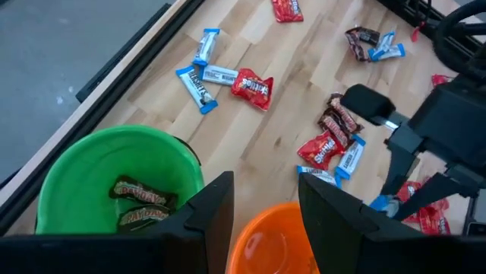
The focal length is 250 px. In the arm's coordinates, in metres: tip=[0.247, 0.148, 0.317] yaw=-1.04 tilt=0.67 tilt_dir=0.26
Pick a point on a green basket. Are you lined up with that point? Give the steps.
Green basket: pixel (90, 159)
Where the gripper would land if lowered straight down: (211, 204)
Gap right in the image: about -0.154 m
Gap up in the image: about 0.048 m
Image right, in the arm's axes = (cos(yaw), sin(yaw)) = (cos(-1.04), sin(-1.04)) = (0.506, -0.862)
Image up, in the arm's axes = (-sin(yaw), cos(yaw)) = (0.862, 0.506)
Move = gap right * image right + gap up * image up = -0.154 * (0.506, -0.862) + 0.048 * (0.862, 0.506) = (-0.037, 0.157) m
Goal = tip + move = (0.247, 0.148) + (-0.037, 0.157) = (0.210, 0.305) m
Distance to move = sqrt((-0.037)^2 + 0.157^2) = 0.161 m
Lined up (within 0.02 m)? 0.161 >= 0.02, so no
